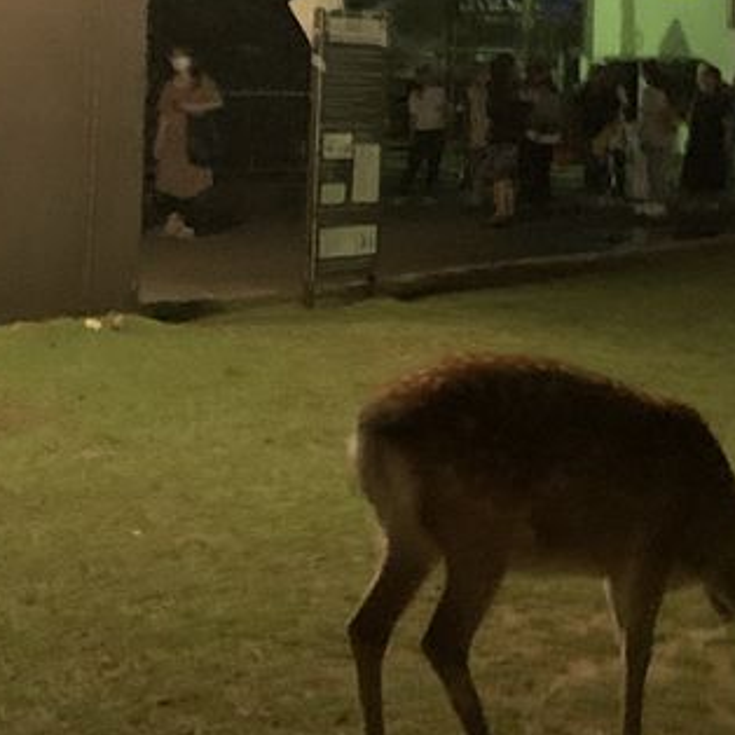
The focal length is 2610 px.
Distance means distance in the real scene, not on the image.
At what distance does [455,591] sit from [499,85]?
19.7 meters

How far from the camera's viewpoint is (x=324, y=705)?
7.68 metres

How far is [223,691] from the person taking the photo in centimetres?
785

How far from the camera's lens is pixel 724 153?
29652 mm

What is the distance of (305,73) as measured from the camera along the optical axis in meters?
37.0

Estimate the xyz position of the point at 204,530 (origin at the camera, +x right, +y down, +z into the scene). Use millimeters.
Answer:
(-635, 634, 10284)

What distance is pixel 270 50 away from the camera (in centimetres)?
3667

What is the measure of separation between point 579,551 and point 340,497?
4.26 meters

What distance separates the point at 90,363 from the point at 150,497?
3.96 metres

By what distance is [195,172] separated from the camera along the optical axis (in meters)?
24.3

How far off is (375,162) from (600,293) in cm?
198

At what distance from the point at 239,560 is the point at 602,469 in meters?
3.18

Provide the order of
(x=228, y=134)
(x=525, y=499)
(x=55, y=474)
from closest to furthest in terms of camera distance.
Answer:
(x=525, y=499) < (x=55, y=474) < (x=228, y=134)

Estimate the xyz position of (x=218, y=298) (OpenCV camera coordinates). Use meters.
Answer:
(-1.06, -0.49, 18.64)

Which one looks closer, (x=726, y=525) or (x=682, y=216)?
(x=726, y=525)

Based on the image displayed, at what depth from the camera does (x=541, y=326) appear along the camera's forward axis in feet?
56.6

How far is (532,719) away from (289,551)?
2436 millimetres

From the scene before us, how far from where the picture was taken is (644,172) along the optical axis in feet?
91.0

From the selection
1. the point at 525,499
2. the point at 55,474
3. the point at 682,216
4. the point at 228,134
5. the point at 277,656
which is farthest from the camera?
the point at 228,134

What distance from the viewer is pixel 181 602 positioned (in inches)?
355

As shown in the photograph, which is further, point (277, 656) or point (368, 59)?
point (368, 59)

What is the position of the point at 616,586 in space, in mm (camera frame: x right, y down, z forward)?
(656, 575, 6891)

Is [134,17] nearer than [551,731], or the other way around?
[551,731]
